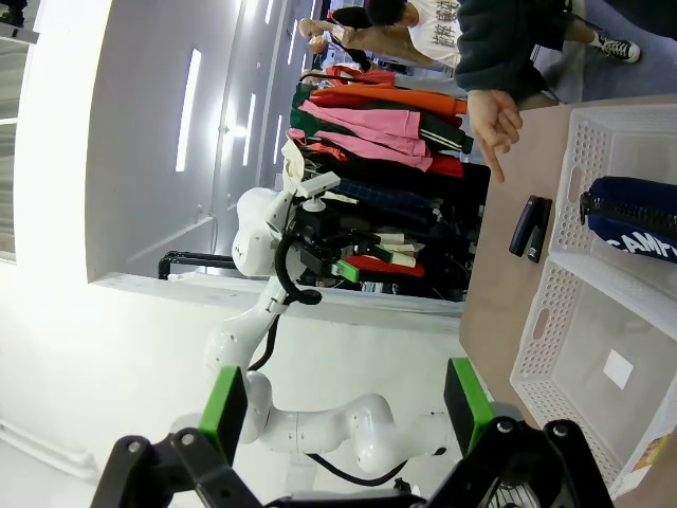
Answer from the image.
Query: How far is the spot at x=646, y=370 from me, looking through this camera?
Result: 33.7 centimetres
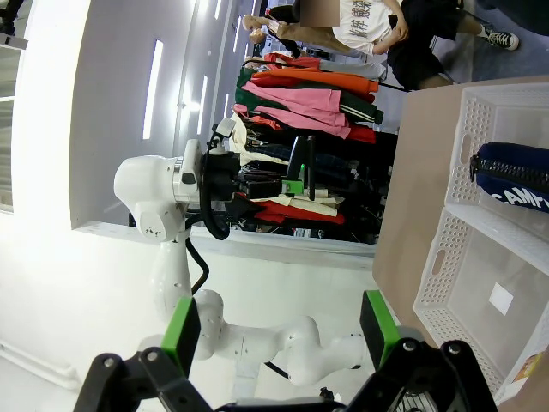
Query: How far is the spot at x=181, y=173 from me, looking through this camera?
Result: 50.4 centimetres
